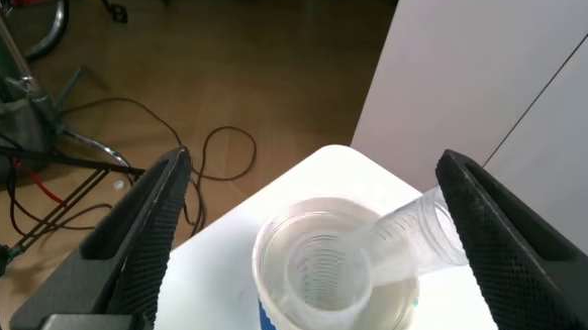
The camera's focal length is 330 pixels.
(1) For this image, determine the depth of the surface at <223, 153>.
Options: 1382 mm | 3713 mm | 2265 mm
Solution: 1382 mm
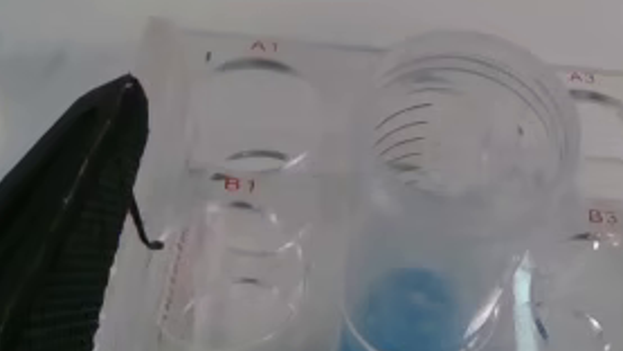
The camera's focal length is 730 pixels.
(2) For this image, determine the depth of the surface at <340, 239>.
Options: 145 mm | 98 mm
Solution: 145 mm
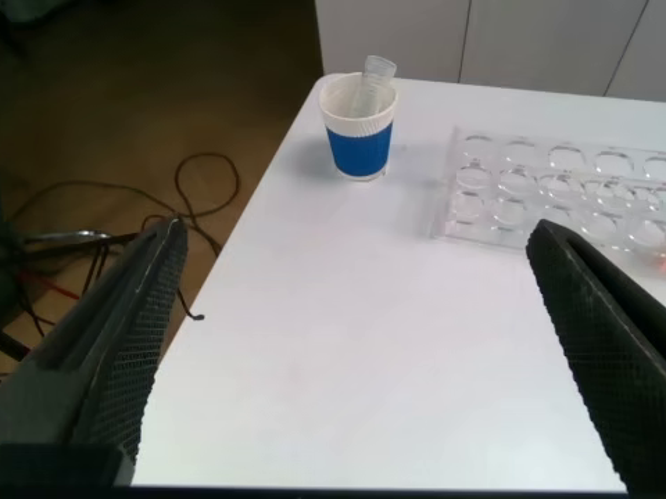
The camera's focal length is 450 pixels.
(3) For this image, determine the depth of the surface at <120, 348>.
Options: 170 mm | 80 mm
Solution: 80 mm
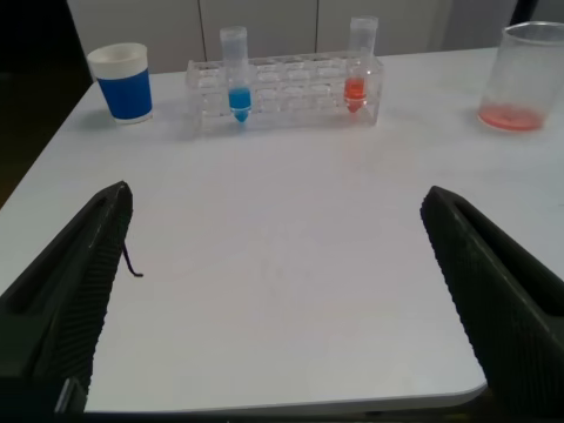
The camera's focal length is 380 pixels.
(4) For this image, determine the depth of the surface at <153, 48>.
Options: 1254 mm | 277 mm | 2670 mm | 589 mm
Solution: 1254 mm
